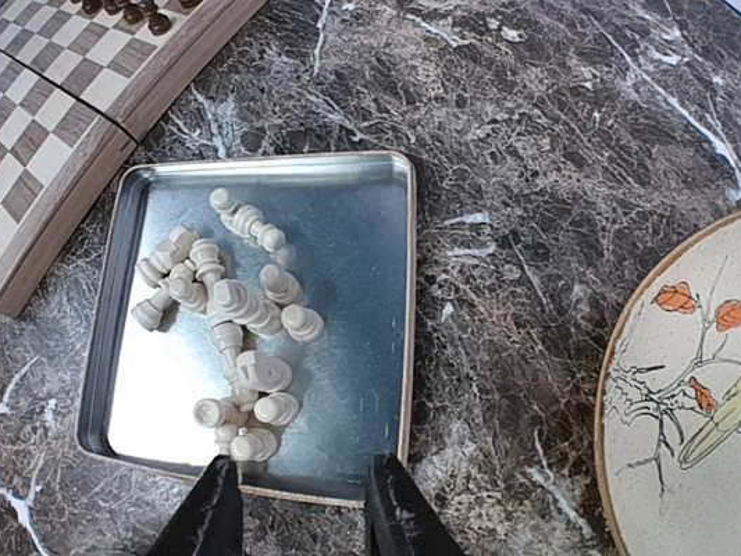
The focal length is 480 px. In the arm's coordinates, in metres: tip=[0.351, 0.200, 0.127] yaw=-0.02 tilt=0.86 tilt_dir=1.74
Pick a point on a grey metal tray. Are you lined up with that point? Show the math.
Grey metal tray: pixel (344, 206)
Going straight down, the gripper lands at: (361, 447)
Error right in the picture ≈ -0.004 m
Error up in the picture ≈ 0.119 m
Picture right, in the arm's axes = (cos(yaw), sin(yaw)) = (cos(-0.02), sin(-0.02)) = (1.000, -0.020)
Picture up, in the arm's axes = (-sin(yaw), cos(yaw)) = (0.020, 1.000)
Move = error right * picture right + error up * picture up = -0.004 * (1.000, -0.020) + 0.119 * (0.020, 1.000) = (-0.002, 0.119) m
Goal = tip + move = (0.351, 0.200) + (-0.002, 0.119) = (0.349, 0.319) m
Distance to move = sqrt((-0.002)^2 + 0.119^2) = 0.119 m
Lined up (within 0.02 m)? 0.119 >= 0.02, so no
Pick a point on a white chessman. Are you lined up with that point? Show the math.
White chessman: pixel (303, 323)
Going straight down, the gripper lands at: (361, 447)
Error right in the picture ≈ -0.023 m
Error up in the picture ≈ 0.057 m
Picture right, in the arm's axes = (cos(yaw), sin(yaw)) = (cos(-0.02), sin(-0.02)) = (1.000, -0.020)
Picture up, in the arm's axes = (-sin(yaw), cos(yaw)) = (0.020, 1.000)
Move = error right * picture right + error up * picture up = -0.023 * (1.000, -0.020) + 0.057 * (0.020, 1.000) = (-0.022, 0.057) m
Goal = tip + move = (0.351, 0.200) + (-0.022, 0.057) = (0.329, 0.257) m
Distance to move = sqrt((-0.022)^2 + 0.057^2) = 0.061 m
Lined up (within 0.02 m)? 0.061 >= 0.02, so no
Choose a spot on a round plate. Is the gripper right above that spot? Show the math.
Round plate: pixel (677, 407)
Going straight down, the gripper lands at: (361, 447)
Error right in the picture ≈ 0.148 m
Error up in the picture ≈ 0.001 m
Picture right, in the arm's axes = (cos(yaw), sin(yaw)) = (cos(-0.02), sin(-0.02)) = (1.000, -0.020)
Picture up, in the arm's axes = (-sin(yaw), cos(yaw)) = (0.020, 1.000)
Move = error right * picture right + error up * picture up = 0.148 * (1.000, -0.020) + 0.001 * (0.020, 1.000) = (0.148, -0.002) m
Goal = tip + move = (0.351, 0.200) + (0.148, -0.002) = (0.499, 0.198) m
Distance to move = sqrt(0.148^2 + (-0.002)^2) = 0.148 m
Lined up (within 0.02 m)? 0.148 >= 0.02, so no
